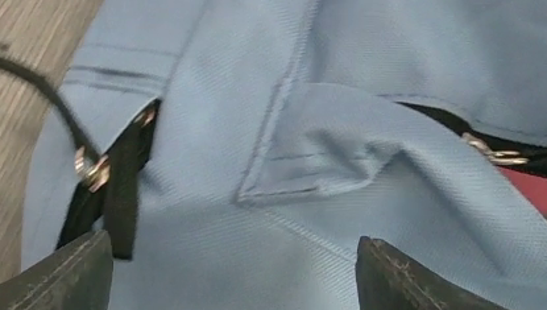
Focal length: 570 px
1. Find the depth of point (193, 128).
About 180 millimeters.
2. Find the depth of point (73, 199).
About 164 millimeters.
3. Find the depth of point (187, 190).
About 174 millimeters.
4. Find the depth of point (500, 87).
About 165 millimeters.
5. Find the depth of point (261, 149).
About 172 millimeters.
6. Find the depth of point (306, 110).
About 167 millimeters.
